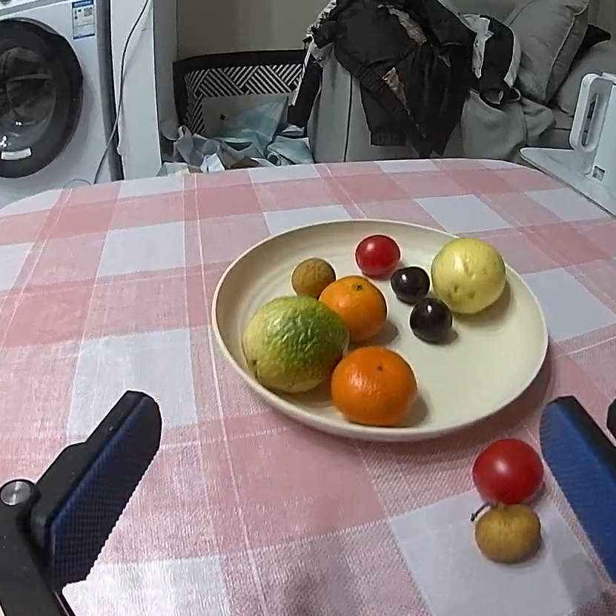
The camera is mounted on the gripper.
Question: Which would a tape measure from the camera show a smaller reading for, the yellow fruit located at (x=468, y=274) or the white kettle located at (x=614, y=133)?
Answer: the yellow fruit

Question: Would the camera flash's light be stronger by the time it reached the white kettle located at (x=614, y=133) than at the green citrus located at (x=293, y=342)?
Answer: no

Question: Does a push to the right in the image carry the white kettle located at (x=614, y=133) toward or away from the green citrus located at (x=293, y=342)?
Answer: away from

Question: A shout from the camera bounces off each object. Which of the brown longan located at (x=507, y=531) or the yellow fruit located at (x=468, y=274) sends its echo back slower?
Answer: the yellow fruit

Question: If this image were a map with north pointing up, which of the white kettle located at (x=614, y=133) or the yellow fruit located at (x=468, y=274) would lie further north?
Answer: the white kettle

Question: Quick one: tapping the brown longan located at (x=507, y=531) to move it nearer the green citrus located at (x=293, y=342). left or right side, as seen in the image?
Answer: right

